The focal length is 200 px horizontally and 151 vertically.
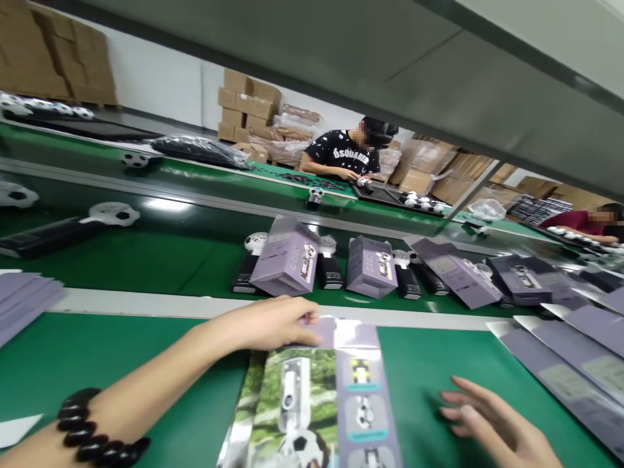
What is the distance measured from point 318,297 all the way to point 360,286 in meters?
0.093

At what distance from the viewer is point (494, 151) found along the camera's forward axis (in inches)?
33.83

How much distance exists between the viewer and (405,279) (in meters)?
0.451

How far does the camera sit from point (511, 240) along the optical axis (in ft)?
3.536

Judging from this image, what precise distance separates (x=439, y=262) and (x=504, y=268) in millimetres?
278

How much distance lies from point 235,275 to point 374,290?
25.9cm

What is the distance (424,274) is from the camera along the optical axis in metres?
0.477

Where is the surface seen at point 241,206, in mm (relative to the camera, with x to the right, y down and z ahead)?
(-205, -108, 638)

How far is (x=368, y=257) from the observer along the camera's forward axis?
17.00 inches

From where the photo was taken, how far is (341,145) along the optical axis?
4.015ft

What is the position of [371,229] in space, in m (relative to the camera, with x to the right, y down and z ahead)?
(0.193, -0.018, 0.630)

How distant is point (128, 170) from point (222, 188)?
298 mm

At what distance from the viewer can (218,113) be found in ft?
16.350

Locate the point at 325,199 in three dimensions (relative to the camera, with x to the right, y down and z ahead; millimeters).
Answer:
(87, -273, 1218)

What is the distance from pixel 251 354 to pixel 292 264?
0.506 ft

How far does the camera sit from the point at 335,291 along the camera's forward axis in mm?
413

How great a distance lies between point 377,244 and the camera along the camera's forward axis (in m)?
0.505

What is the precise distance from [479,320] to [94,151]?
4.665 feet
